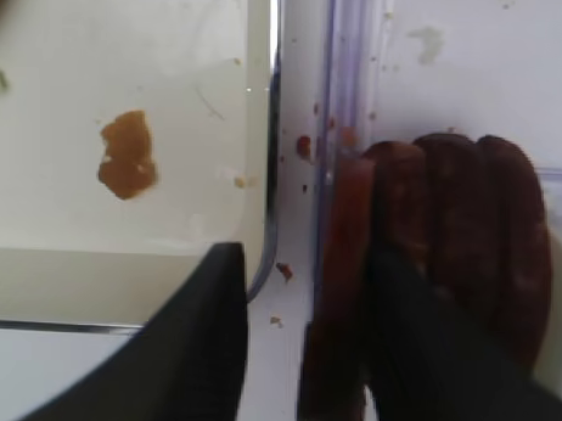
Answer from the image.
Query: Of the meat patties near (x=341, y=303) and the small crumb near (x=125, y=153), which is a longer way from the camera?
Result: the small crumb
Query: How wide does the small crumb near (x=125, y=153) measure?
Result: 0.014 meters
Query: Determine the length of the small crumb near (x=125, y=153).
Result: 0.025 meters
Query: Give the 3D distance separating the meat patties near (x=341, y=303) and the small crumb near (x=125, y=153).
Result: 0.087 meters
